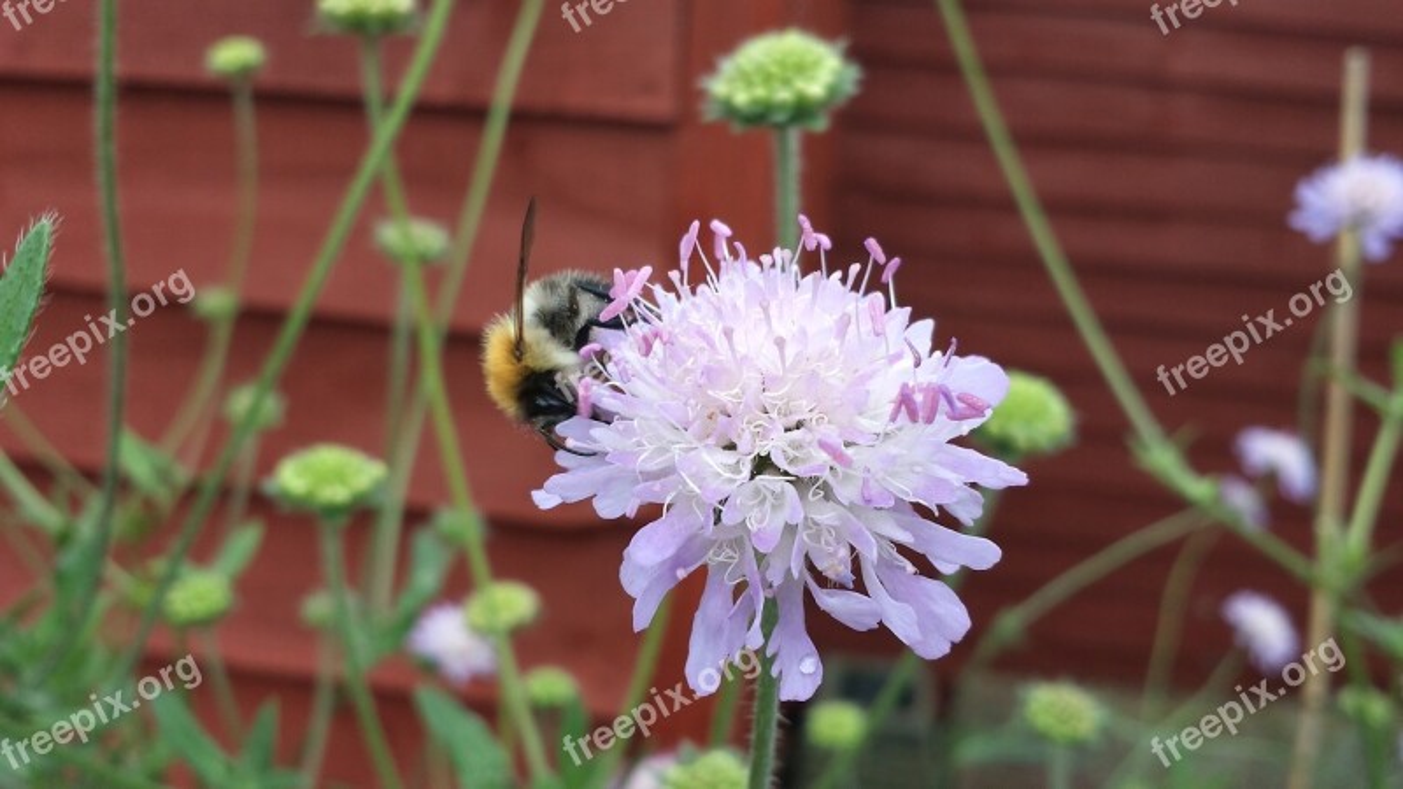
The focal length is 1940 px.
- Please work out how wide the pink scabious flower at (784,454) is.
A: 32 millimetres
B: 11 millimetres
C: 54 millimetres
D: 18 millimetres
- A
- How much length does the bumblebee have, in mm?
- 18 millimetres
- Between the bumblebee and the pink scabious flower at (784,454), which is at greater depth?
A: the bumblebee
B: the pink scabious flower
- A
